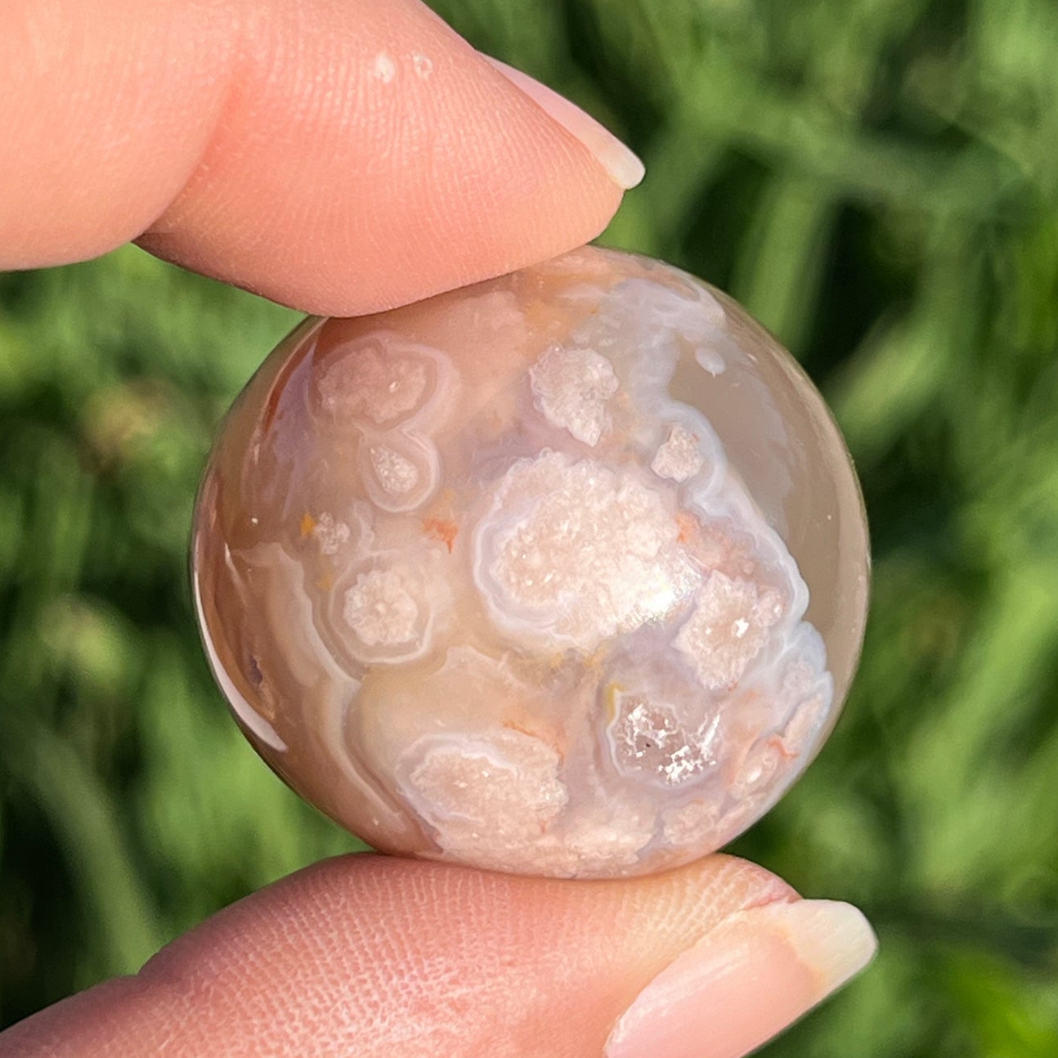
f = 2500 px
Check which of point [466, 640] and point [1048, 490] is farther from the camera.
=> Point [1048, 490].
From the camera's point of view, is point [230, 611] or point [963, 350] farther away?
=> Point [963, 350].
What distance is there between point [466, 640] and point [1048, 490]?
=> 5 cm.
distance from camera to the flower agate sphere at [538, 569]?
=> 12 cm.
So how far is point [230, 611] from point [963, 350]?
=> 6 cm.
